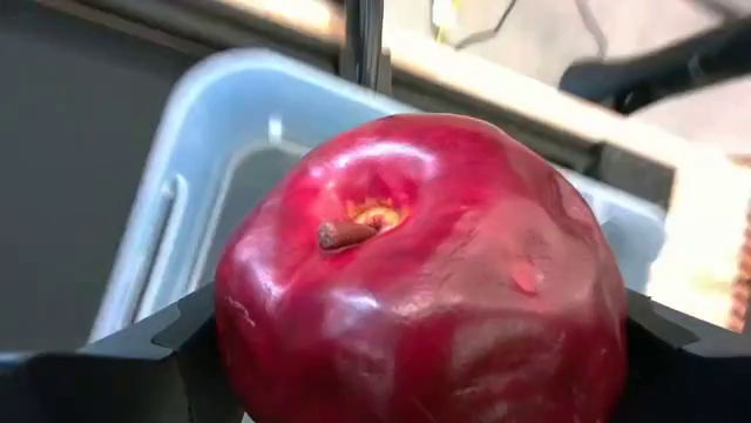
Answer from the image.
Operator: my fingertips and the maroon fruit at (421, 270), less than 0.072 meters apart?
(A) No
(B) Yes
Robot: (B) Yes
